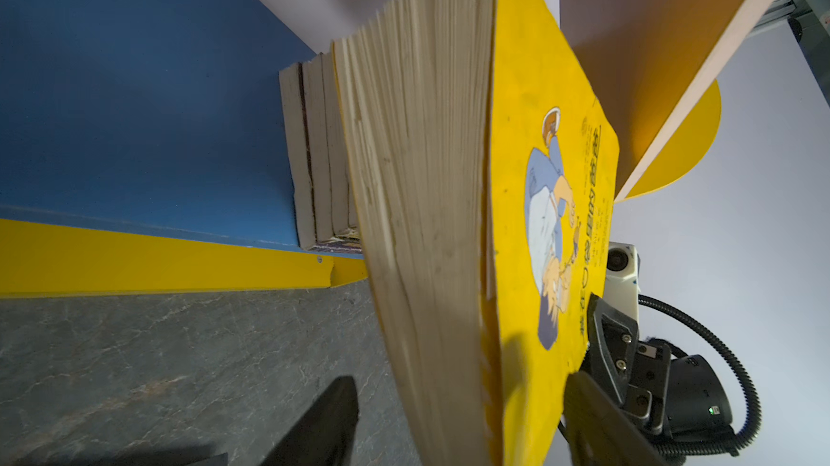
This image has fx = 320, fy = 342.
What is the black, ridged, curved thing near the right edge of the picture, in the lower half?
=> A ribbed black cable sleeve
What lateral correction lines the TCP up with the yellow book at pixel (536, 179)?
=> right 2.7 centimeters
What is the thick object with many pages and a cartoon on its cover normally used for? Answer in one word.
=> Reading
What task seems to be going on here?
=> A robot seems to be handling a book at a shelf.
